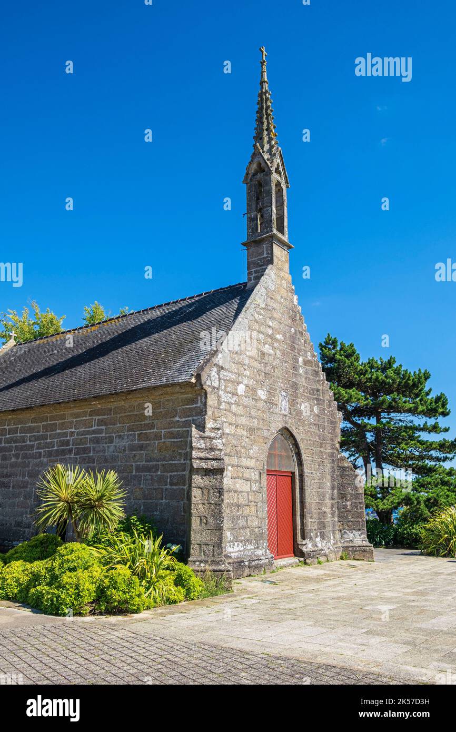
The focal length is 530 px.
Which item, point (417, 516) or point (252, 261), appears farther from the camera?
point (417, 516)

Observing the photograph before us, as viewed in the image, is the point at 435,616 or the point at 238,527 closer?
the point at 435,616

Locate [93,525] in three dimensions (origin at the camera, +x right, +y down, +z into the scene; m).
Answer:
(-2.54, 3.00, 10.01)

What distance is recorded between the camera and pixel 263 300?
14305 millimetres

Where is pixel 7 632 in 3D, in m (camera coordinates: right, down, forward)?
(-2.75, 3.32, 6.62)

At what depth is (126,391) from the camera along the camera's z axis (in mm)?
12250

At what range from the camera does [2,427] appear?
16.0 meters

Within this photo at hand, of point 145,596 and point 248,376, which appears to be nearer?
point 145,596

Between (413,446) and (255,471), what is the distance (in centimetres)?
1229

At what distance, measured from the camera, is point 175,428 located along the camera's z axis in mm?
11531

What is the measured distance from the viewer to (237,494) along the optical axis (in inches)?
473

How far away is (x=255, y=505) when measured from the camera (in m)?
12.6

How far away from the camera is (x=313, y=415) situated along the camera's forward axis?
52.5ft

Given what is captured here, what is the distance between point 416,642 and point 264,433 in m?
7.48

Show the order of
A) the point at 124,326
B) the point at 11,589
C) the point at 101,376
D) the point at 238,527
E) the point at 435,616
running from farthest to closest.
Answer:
1. the point at 124,326
2. the point at 101,376
3. the point at 238,527
4. the point at 11,589
5. the point at 435,616

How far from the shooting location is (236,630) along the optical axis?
670 centimetres

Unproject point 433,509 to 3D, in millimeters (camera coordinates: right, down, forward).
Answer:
(7936, 5552, 20547)

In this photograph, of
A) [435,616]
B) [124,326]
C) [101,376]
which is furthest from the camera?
[124,326]

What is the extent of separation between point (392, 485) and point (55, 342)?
48.8 feet

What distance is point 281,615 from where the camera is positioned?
774 centimetres

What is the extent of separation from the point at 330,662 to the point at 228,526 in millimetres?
6370

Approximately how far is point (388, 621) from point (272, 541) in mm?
6491
